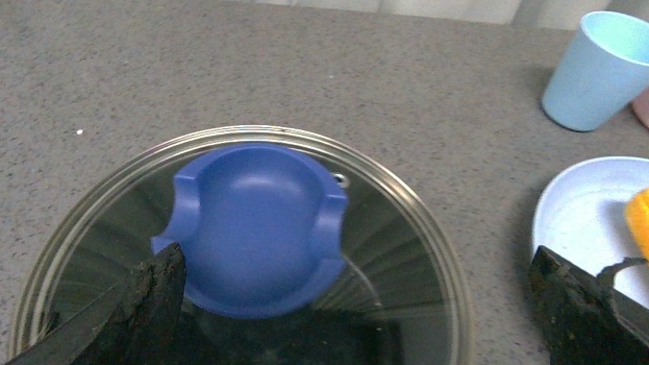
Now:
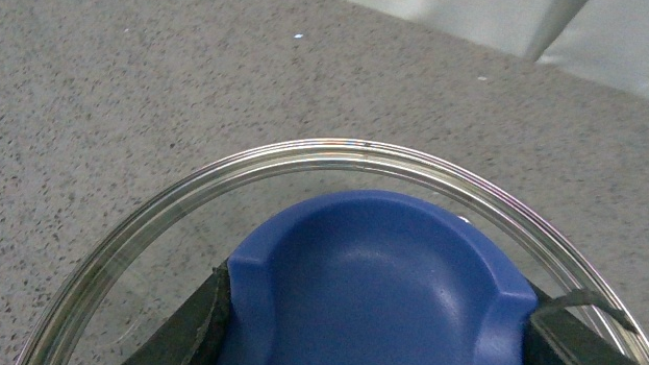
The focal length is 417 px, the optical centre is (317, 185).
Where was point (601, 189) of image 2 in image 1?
[203, 58]
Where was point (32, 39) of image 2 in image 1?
out of view
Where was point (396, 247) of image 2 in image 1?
moved
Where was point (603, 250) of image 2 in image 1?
[195, 90]
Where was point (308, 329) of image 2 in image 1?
moved
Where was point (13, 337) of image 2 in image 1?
out of view
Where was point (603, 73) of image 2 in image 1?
out of view
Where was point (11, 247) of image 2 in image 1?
out of view
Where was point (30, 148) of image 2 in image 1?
out of view
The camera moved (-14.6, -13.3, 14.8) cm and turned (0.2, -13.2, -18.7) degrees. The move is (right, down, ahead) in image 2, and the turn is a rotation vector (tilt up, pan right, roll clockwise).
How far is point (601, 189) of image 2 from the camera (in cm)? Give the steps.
Match in image 1: (203, 58)
Lens distortion: small
Corrected for the turn = (203, 58) rotated by (-0.2, 13.2, 18.7) degrees = (345, 49)
Parallax in x = 345 − 601 = -256 px
Pixels from centre = 345 − 317 = 28 px
Depth = (focal length × move right − pixels from centre × move ahead) / parallax = (417 × (-14.6) − 28 × 14.8) / (-256) = (-6088.2 − 414.4) / (-256) = -6502.6 / (-256) = 25.4 cm
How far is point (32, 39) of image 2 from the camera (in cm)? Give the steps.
Match in image 1: out of view, so can't triangulate
Depth by eye ≈ 27.1 cm
